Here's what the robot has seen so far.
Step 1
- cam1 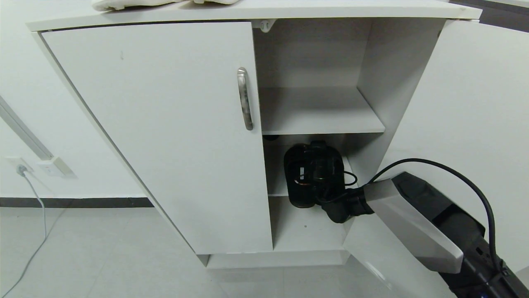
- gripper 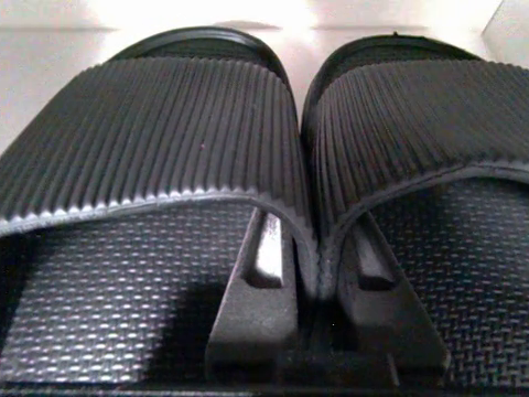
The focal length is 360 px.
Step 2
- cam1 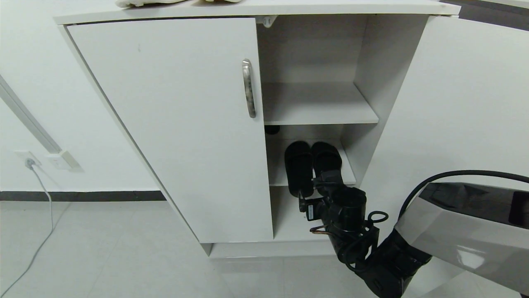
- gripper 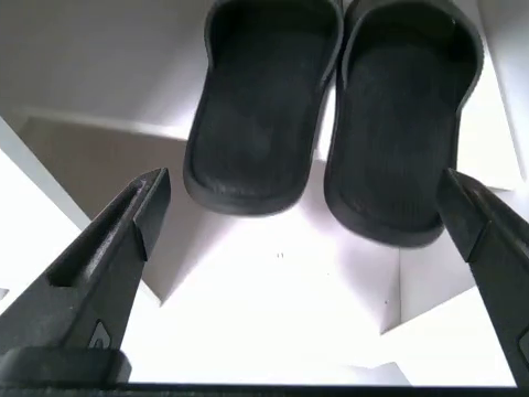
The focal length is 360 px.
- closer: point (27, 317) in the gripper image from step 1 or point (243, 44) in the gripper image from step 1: Point (27, 317) in the gripper image from step 1.
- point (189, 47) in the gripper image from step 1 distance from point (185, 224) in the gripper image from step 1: 0.095 m.
